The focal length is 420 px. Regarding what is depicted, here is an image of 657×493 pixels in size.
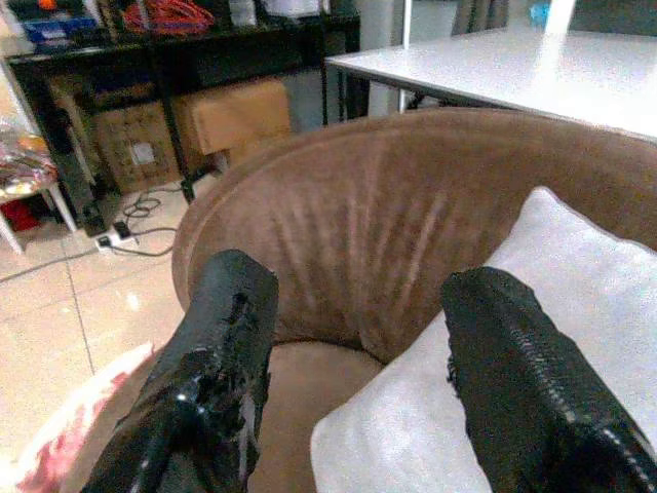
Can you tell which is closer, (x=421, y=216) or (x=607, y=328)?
(x=607, y=328)

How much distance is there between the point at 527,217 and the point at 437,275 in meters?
0.153

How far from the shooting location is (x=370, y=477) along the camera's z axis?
0.359 meters

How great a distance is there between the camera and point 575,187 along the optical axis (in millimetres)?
437

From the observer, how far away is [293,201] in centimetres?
61.3

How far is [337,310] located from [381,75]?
48.1 cm

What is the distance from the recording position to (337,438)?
1.419ft

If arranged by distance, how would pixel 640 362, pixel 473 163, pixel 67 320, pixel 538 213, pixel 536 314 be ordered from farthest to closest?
pixel 67 320, pixel 473 163, pixel 538 213, pixel 640 362, pixel 536 314

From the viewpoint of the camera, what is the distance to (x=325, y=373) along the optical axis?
0.638 metres

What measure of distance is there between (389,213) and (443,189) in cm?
8.0

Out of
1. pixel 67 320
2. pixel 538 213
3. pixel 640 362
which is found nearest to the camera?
pixel 640 362

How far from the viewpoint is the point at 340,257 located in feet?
2.000

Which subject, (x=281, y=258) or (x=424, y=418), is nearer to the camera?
(x=424, y=418)

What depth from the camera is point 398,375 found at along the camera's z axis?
38.5 cm

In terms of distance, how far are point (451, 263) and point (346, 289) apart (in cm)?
17.0

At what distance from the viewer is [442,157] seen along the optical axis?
1.777ft

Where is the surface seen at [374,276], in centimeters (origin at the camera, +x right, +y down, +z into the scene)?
(6.2, 4.7, 59.0)

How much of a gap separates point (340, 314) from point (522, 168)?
32.7 centimetres

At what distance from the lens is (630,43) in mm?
918

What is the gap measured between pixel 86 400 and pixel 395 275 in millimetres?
540

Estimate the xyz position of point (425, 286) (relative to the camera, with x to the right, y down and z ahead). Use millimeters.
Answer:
(122, 55, 537)

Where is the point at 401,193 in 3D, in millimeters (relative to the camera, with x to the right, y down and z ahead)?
(96, -67, 562)
